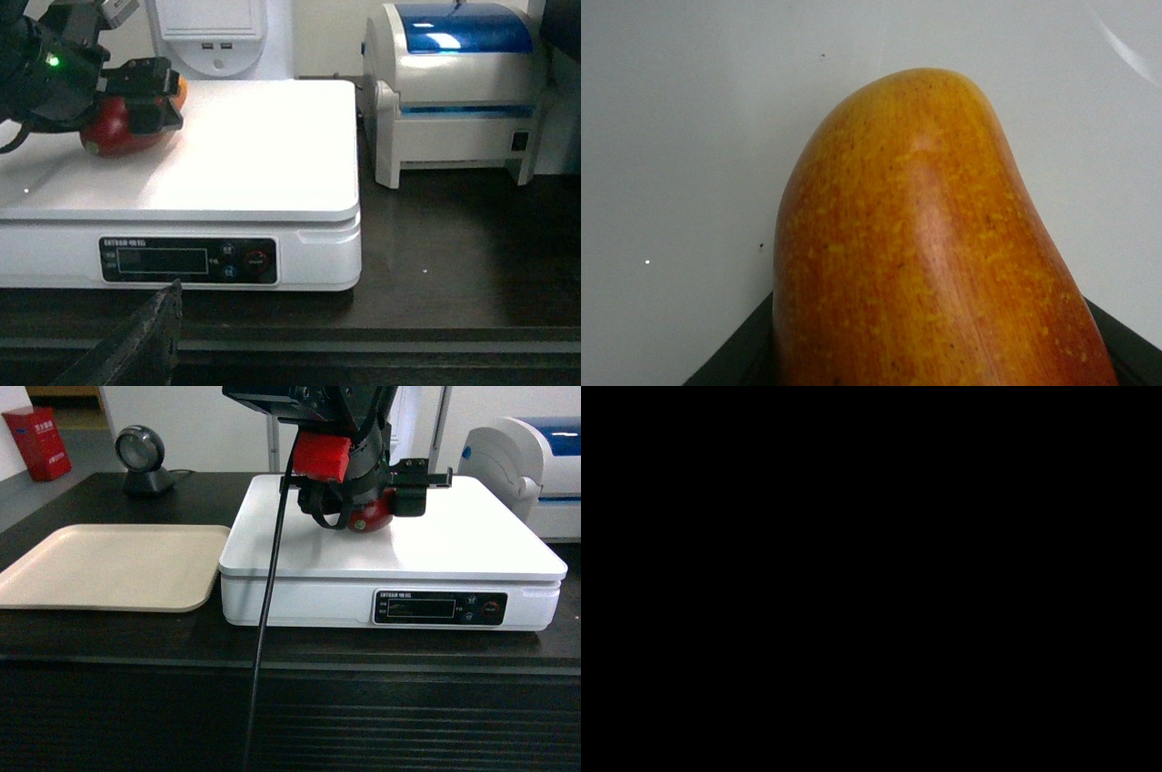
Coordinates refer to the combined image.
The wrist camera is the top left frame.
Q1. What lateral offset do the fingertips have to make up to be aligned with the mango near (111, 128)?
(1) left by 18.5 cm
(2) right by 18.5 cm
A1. (1) left by 18.5 cm

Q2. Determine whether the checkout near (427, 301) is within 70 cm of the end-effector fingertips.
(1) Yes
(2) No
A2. (1) Yes

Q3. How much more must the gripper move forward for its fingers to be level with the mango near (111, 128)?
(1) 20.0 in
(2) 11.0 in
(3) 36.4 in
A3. (2) 11.0 in

